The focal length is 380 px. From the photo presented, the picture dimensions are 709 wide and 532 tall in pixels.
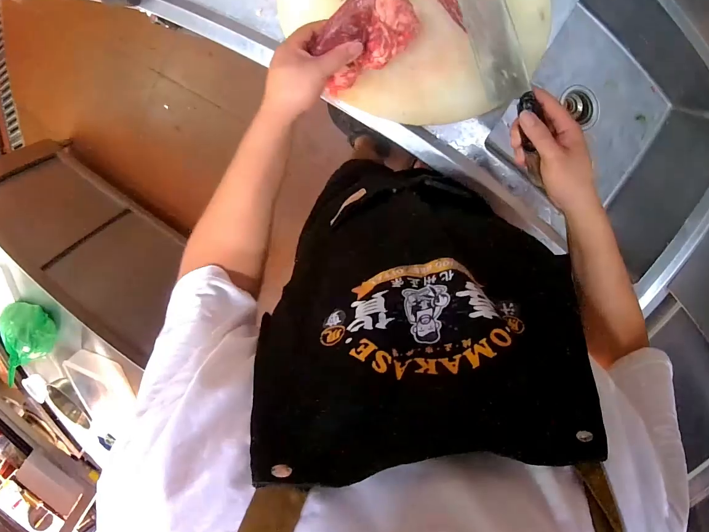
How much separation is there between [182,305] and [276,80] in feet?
0.84

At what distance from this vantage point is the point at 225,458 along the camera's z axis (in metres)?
0.20

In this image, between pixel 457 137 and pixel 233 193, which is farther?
pixel 457 137

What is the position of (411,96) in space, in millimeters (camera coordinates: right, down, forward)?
(83, -234, 484)

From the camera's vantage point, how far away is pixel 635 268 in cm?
77.8

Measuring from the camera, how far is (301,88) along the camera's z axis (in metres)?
0.37

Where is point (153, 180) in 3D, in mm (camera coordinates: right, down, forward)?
(-954, -405, 1591)

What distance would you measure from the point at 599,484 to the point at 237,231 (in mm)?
389

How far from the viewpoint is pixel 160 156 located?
1556 mm

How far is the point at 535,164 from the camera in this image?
1.209 ft

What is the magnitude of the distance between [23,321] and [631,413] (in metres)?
1.39

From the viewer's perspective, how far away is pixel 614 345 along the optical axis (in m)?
0.34

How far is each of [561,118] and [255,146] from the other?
0.33m

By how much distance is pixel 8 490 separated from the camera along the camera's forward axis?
1.58 metres

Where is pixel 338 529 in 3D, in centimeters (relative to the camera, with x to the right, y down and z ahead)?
(-0.5, 14.4, 17.0)

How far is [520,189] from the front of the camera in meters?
0.57

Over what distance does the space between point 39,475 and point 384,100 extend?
4.114ft

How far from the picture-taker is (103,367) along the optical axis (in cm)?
98.3

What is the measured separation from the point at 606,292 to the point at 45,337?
137.2 cm
